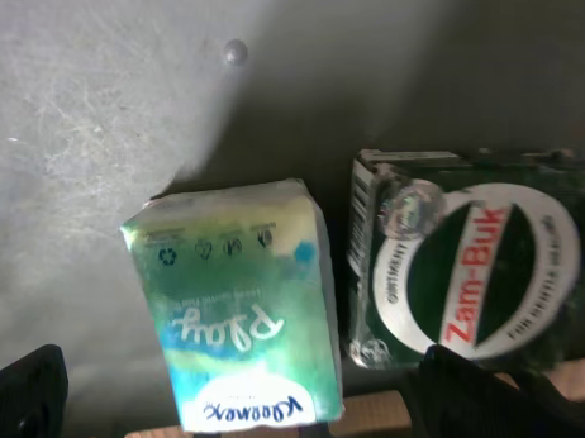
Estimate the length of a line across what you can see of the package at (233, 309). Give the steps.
Actual span: about 4.8 cm
Endpoints: (155, 320), (333, 297)
Span in pixels = sqrt((333 - 155)^2 + (320 - 297)^2) = 179 px
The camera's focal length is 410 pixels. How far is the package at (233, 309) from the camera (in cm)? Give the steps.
Distance = focal length * actual span / span in pixels = 410 * 4.8 / 179 = 11.0 cm
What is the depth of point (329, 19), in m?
0.11
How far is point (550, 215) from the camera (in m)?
0.11
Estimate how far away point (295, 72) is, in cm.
11.5
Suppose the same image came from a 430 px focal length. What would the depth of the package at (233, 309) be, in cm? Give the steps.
Distance = focal length * actual span / span in pixels = 430 * 4.8 / 179 = 11.5 cm
